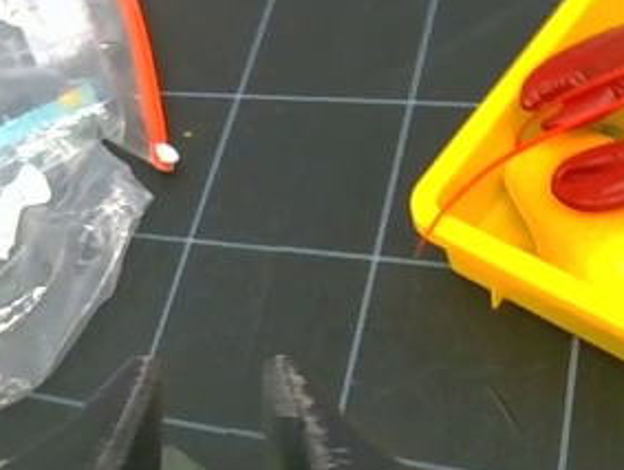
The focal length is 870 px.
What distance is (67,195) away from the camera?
494 millimetres

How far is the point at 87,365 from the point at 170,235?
9.1cm

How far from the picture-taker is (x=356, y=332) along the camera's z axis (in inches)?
17.61

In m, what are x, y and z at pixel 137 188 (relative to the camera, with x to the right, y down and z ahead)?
(-0.096, -0.025, 0.469)

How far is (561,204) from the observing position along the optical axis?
0.40 meters

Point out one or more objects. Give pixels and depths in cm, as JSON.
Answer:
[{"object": "yellow tray", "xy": [510, 281], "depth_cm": 39.4}]

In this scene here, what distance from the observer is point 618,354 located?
1.335ft

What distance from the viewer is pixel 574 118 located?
40.8 centimetres

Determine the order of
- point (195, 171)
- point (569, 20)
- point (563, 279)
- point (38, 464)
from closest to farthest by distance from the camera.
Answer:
1. point (38, 464)
2. point (563, 279)
3. point (569, 20)
4. point (195, 171)

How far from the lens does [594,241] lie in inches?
15.25

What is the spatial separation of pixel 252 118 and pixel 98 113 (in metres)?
0.09

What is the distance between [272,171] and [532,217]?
16.6cm

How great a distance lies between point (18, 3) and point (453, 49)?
0.996 feet

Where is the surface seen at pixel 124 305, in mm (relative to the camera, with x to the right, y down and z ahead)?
(-106, 40, 480)

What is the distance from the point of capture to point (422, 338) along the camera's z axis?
439 mm

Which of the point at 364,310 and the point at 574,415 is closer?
the point at 574,415

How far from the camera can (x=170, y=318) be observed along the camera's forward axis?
0.47 metres

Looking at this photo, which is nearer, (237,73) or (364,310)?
(364,310)
